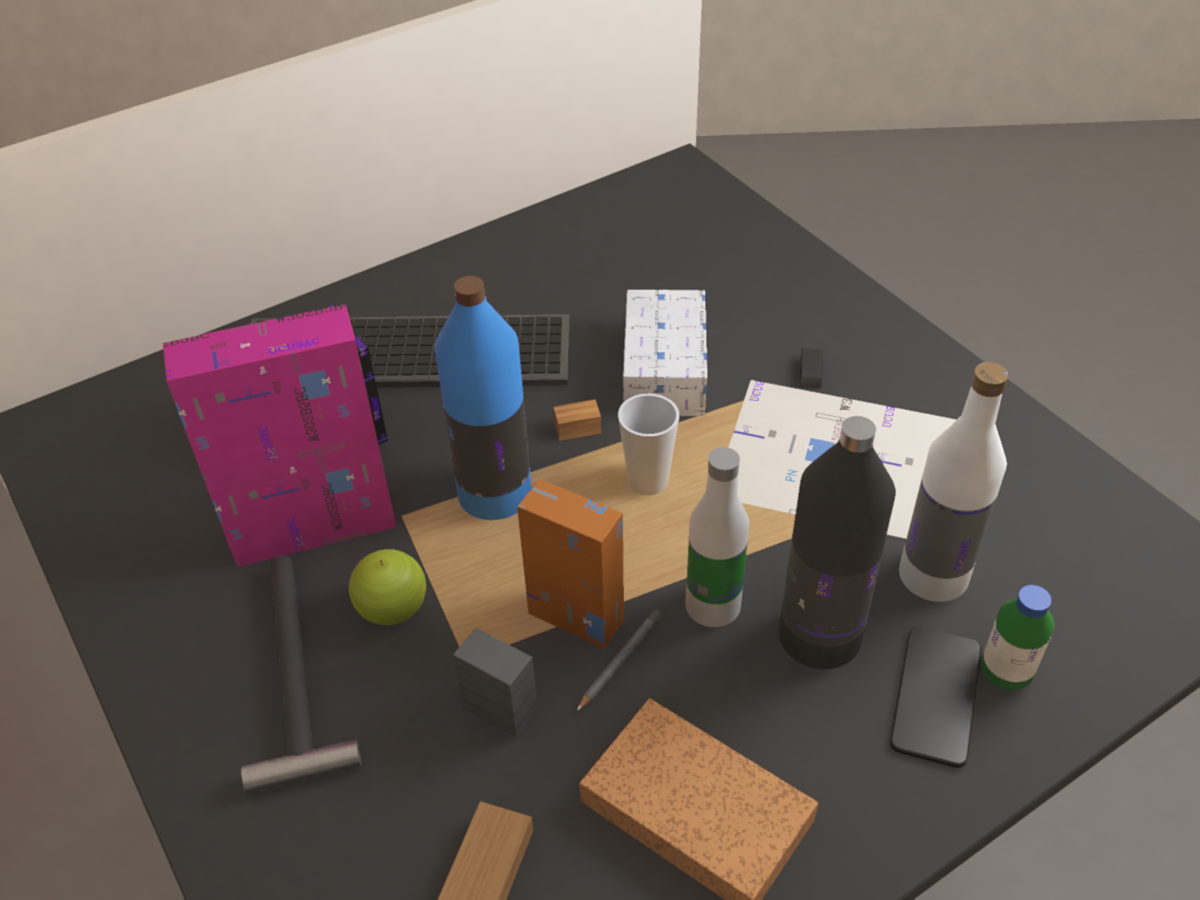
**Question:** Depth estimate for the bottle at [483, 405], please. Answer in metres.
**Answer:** 1.27

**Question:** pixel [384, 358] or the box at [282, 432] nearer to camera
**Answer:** box at [282, 432]

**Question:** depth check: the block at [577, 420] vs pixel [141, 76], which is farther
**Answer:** pixel [141, 76]

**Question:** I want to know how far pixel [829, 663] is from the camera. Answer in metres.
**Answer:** 1.25

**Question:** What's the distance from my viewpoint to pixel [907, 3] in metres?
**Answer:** 3.41

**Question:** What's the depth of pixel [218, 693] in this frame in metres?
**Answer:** 1.25

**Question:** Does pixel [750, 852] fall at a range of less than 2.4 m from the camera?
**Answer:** Yes.

